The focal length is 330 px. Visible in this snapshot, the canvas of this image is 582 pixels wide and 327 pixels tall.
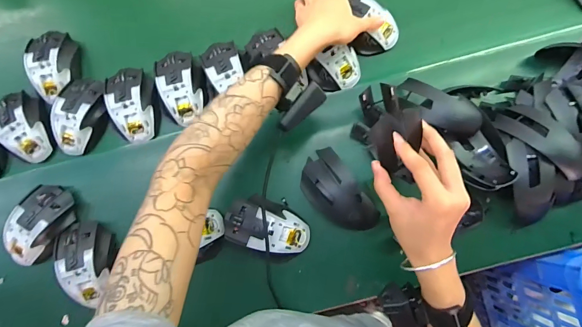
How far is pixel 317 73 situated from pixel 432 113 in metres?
0.18

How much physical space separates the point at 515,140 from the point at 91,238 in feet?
1.92

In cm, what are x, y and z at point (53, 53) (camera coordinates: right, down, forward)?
(-36.7, -17.0, 50.0)

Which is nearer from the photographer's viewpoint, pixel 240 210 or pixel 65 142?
pixel 240 210

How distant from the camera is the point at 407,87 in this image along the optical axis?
472 millimetres

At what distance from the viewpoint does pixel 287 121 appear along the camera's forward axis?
39.6cm

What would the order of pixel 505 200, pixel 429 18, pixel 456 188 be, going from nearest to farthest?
pixel 456 188, pixel 505 200, pixel 429 18

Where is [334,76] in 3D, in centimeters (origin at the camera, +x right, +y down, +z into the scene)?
(6.5, -12.9, 48.2)

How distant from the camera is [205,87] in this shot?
49.9cm

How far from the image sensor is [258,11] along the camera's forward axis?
0.71 meters

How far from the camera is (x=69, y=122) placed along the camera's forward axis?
0.48 m

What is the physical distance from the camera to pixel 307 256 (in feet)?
1.50

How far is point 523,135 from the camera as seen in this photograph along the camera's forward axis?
433mm

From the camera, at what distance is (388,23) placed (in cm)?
48.9

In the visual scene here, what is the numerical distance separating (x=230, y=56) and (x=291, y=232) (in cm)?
27.2

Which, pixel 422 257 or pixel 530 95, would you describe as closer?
pixel 422 257

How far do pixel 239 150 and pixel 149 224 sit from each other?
0.12 m

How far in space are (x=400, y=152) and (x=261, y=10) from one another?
52.8cm

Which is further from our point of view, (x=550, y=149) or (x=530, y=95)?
(x=530, y=95)

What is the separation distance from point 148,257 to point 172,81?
29.6cm

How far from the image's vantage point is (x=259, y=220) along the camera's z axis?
1.396ft

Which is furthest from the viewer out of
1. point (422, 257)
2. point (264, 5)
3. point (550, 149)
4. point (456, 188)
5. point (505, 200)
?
point (264, 5)

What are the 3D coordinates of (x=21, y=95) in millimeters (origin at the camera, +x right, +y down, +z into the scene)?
(-428, -109, 514)
